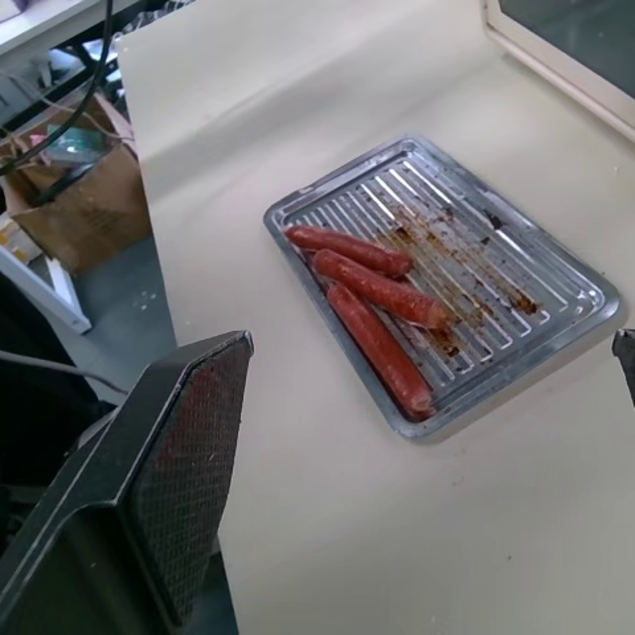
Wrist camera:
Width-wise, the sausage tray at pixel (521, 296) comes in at 13.9 cm.
